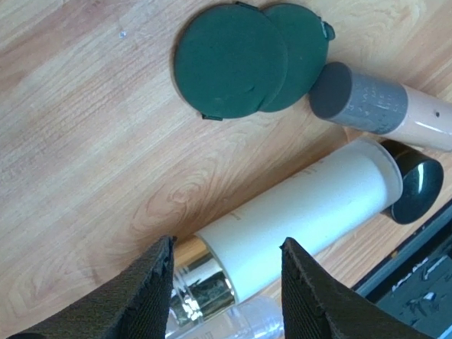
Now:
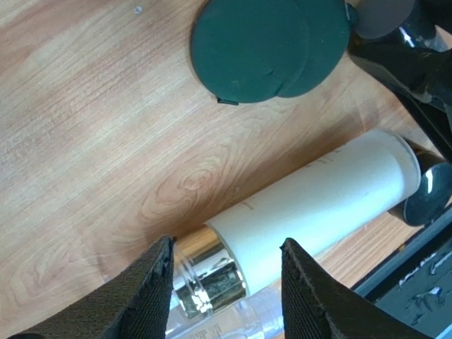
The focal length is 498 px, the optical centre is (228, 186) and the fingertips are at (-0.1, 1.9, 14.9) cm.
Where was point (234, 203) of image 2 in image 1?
[223, 214]
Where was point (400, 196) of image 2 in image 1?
[384, 202]
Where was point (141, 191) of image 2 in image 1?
[132, 205]
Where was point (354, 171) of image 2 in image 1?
[337, 179]
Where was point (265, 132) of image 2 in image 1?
[250, 145]
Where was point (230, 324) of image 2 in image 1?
[222, 331]
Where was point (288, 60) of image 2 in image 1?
[268, 76]
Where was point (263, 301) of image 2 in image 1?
[254, 308]
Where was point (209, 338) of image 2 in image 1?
out of view
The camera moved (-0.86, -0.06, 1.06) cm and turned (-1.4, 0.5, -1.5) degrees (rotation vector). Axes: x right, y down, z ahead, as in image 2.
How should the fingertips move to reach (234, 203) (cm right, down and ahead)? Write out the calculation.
Match in image 1: (223, 214)
Lens distortion: small
Corrected for the turn = (223, 214) rotated by (1.4, -0.5, 1.5) degrees = (218, 202)
Shift in x = 218 - 234 = -16 px
Pixels from centre = 218 - 228 = -10 px
Depth = (focal length · move right - pixels from centre · move ahead) / shift = (498 · (-0.86) - (-10) · 1.06) / (-16) = (-428.28 - (-10.6)) / (-16) = -417.68 / (-16) = 26.1 cm
Right of the camera = (x - centre x) · depth / focal length = (234 - 228) · 26.1 / 498 = 0.3 cm
Down from the camera = (y - centre y) · depth / focal length = (203 - 186) · 26.1 / 498 = 0.9 cm
Offset = (right, down, depth) - fingertips = (0.3, 0.9, 26.1) - (-0.1, 1.9, 14.9) = (0.4, -1.0, 11.2) cm
Between the fingers? no
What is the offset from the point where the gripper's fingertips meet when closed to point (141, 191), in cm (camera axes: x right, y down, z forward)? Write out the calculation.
Match in image 1: (132, 205)
Lens distortion: small
Corrected for the turn = (132, 205) rotated by (1.4, -0.5, 1.5) degrees = (127, 190)
Shift in x = 127 - 141 = -14 px
Pixels from centre = 127 - 228 = -101 px
Depth = (focal length · move right - pixels from centre · move ahead) / shift = (498 · (-0.86) - (-101) · 1.06) / (-14) = (-428.28 - (-107.06)) / (-14) = -321.22 / (-14) = 22.9 cm
Right of the camera = (x - centre x) · depth / focal length = (141 - 228) · 22.9 / 498 = -4.0 cm
Down from the camera = (y - centre y) · depth / focal length = (191 - 186) · 22.9 / 498 = 0.2 cm
Offset = (right, down, depth) - fingertips = (-4.0, 0.2, 22.9) - (-0.1, 1.9, 14.9) = (-3.9, -1.7, 8.0) cm
Between the fingers? no
